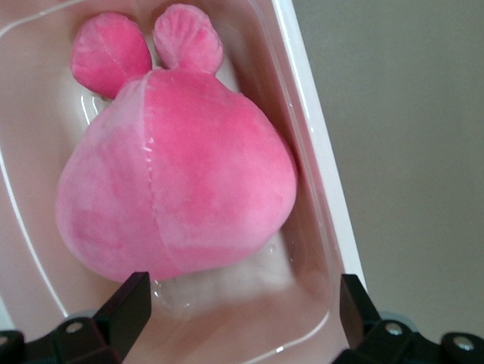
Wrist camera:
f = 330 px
For the toy, the stationary target, which direction must the tub at (311, 137) be moved horizontally in the image?
1: right
2: left
2
Quick check: is the toy narrow enough for fingers that open to 30 centimetres?
1: Yes
2: No
1
